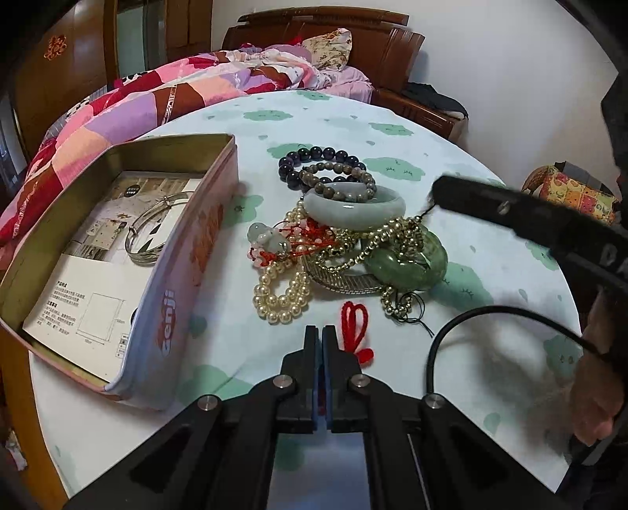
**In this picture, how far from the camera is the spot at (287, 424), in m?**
About 0.063 meters.

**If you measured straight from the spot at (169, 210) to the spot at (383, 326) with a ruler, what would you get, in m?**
0.181 meters or so.

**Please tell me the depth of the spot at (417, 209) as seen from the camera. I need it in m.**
Depth: 0.201 meters.

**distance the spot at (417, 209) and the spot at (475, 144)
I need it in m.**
Approximately 1.629 meters.

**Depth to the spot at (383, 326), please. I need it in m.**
Around 0.133 meters.

